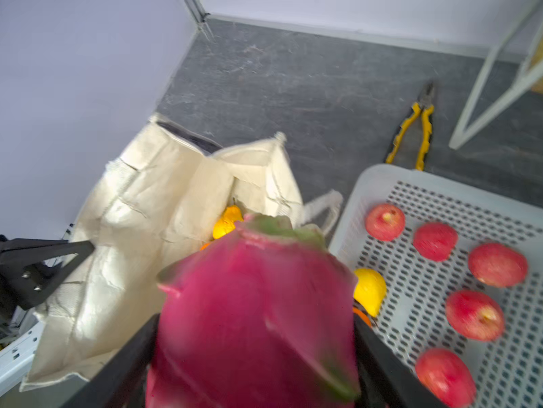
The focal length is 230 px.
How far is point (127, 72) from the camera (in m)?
0.63
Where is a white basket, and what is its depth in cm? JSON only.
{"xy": [521, 367], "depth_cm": 27.1}
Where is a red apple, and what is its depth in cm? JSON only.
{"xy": [474, 313], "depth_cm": 29.9}
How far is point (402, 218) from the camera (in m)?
0.36
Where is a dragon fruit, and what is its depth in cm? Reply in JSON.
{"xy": [254, 336], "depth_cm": 6.5}
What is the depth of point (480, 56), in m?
0.43
